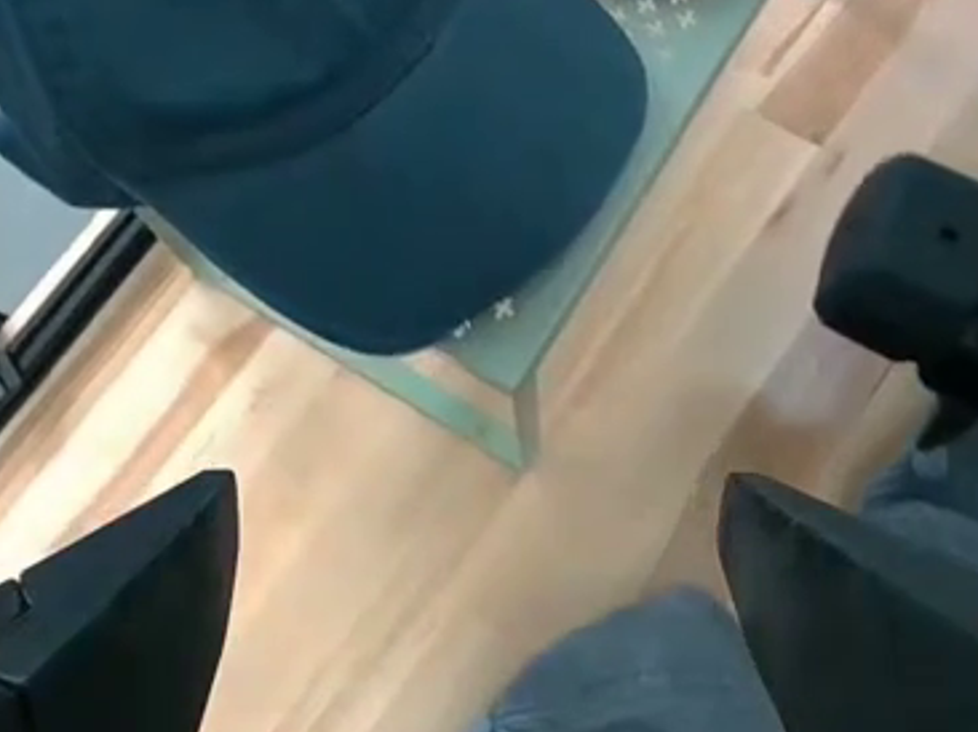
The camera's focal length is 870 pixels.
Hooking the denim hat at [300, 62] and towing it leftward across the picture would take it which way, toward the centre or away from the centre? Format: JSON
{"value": "away from the centre"}
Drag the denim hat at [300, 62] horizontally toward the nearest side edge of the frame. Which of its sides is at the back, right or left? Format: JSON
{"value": "right"}
